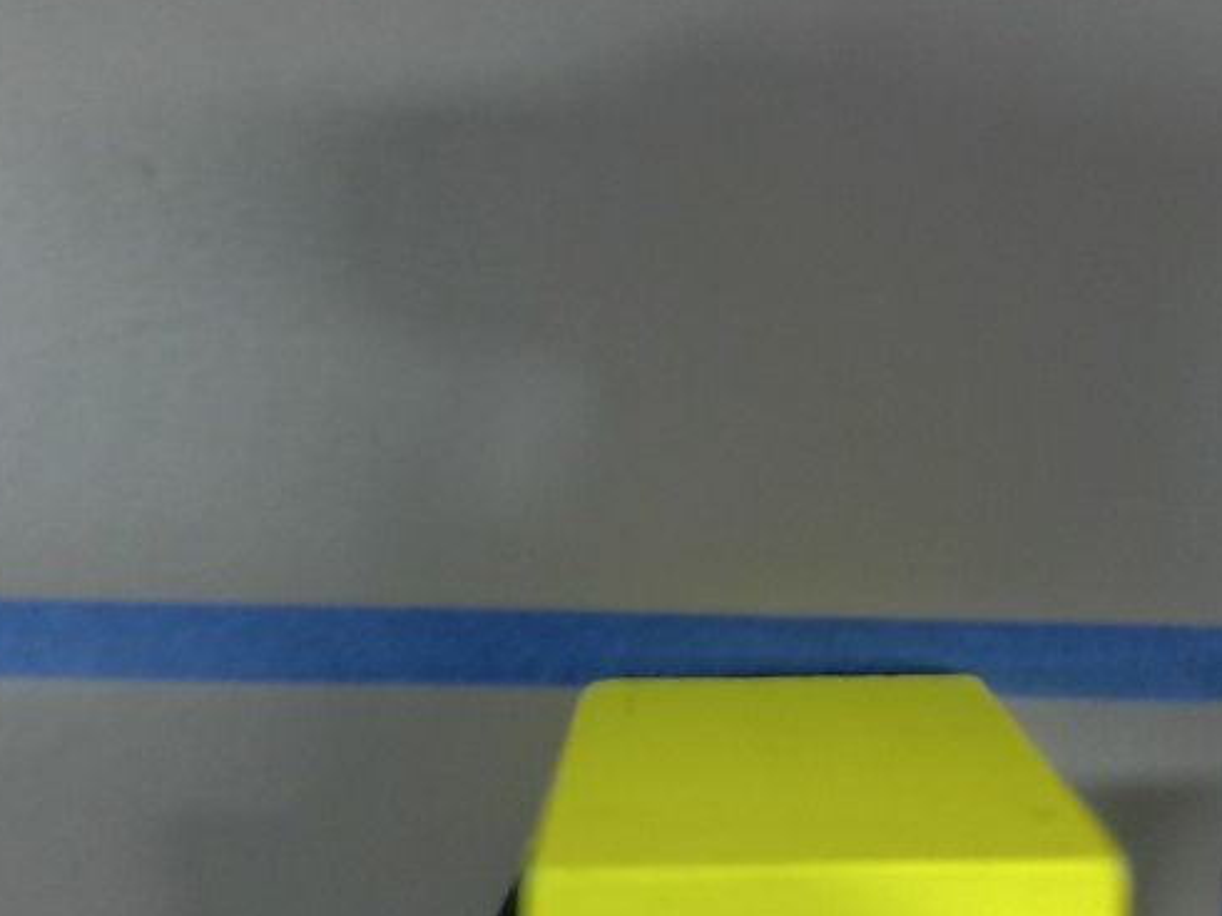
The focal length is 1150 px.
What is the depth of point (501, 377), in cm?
14.9
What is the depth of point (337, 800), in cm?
15.9
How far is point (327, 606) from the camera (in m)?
0.155
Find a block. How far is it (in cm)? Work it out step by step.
Pixel: (822, 894)
Endpoints: (523, 877), (1131, 877)
Size in the image = 1131 − 523 = 608 px
Real size ≈ 5.6 cm
Depth = focal length × real size ÷ size in the image = 1150 × 5.6 ÷ 608 = 10.6 cm
